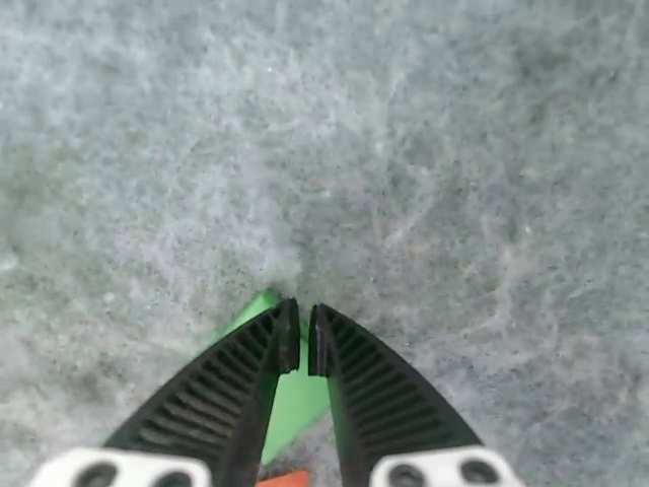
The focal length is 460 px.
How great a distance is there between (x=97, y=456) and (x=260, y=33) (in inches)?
3.87

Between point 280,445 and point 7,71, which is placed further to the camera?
point 280,445

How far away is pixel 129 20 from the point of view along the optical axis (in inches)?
4.48

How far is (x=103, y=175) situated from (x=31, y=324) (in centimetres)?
4.8

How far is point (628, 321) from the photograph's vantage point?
134mm

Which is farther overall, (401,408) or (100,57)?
(100,57)

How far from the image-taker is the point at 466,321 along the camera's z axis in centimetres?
13.2

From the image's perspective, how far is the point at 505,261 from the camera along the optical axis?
129 mm

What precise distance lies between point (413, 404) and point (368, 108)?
7.3 centimetres

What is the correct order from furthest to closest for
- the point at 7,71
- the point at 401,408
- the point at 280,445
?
the point at 280,445
the point at 7,71
the point at 401,408

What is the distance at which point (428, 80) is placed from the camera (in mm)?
118

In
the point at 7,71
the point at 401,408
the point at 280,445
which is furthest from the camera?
the point at 280,445

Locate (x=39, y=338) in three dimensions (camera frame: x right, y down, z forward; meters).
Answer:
(-0.084, 0.027, 0.130)

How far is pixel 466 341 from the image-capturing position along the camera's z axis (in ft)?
0.438

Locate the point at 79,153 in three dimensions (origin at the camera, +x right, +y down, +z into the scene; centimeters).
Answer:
(-6.6, -2.3, 11.9)

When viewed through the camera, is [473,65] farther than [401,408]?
Yes

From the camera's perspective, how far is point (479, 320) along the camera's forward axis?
0.132 meters

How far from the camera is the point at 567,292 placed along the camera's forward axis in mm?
131

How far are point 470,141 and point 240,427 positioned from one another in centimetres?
8.9

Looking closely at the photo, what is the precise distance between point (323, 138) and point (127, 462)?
84 mm

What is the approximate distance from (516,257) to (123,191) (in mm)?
109

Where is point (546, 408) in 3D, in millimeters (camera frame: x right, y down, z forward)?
(64, 50, 139)

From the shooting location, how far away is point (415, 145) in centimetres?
12.1
